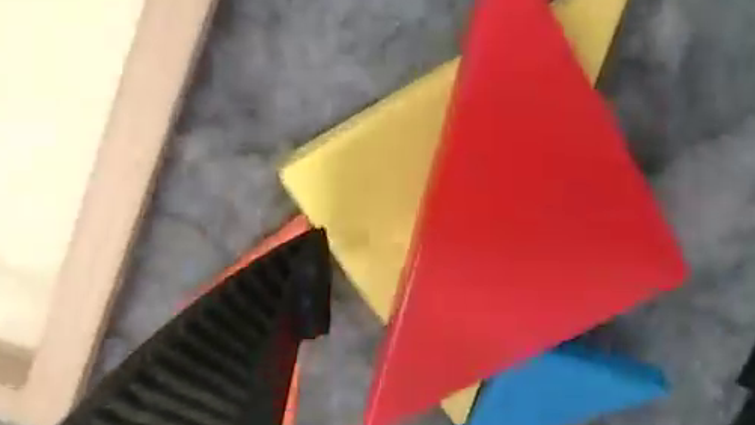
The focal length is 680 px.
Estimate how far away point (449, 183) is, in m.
0.11
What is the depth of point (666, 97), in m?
0.12
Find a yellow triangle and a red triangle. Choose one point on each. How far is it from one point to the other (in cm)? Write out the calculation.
Yellow triangle: pixel (354, 180), depth ≈ 12.3 cm
Red triangle: pixel (541, 237), depth ≈ 11.8 cm
Difference in the image plane ≈ 3.4 cm
Depth difference = 12.3 - 11.8 = 0.5 cm
Distance = sqrt(difference in the image plane^2 + depth difference^2) = sqrt(3.4^2 + 0.5^2) = 3.4 cm
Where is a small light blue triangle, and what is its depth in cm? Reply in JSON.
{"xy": [574, 383], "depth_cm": 13.6}
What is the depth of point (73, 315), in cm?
13.3
